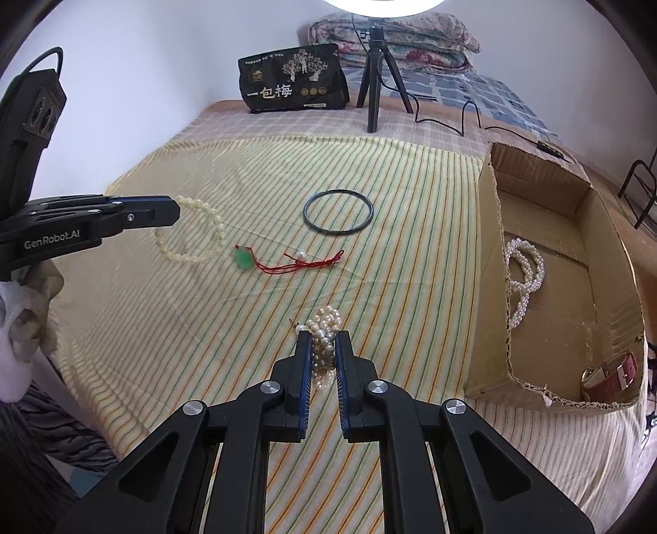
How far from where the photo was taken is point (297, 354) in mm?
98

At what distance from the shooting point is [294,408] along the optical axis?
0.234 feet

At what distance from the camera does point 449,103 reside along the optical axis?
49.4 cm

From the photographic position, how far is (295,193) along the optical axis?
273 millimetres

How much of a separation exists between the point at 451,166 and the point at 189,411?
1.168 ft

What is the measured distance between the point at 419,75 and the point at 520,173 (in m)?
0.834

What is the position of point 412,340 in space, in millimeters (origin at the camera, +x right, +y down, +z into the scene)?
(64, 48, 168)

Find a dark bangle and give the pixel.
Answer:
[338, 212]

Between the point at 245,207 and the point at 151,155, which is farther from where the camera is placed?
the point at 151,155

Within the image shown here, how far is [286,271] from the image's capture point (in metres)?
0.210

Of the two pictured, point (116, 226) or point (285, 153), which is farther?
point (285, 153)

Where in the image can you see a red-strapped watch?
[608, 372]

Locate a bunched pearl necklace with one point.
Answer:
(325,329)

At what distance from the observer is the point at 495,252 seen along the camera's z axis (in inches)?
5.86

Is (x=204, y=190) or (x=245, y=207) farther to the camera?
(x=204, y=190)

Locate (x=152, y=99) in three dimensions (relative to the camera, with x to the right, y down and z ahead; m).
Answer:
(-0.402, -0.410, 0.385)

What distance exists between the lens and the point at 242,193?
0.956 ft

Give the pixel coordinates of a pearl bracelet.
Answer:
(524,275)

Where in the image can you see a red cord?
(279, 269)

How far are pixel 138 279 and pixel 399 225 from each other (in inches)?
11.34

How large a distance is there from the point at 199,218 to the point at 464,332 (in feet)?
0.977

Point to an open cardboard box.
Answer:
(571, 230)

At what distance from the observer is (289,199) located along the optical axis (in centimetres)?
26.8
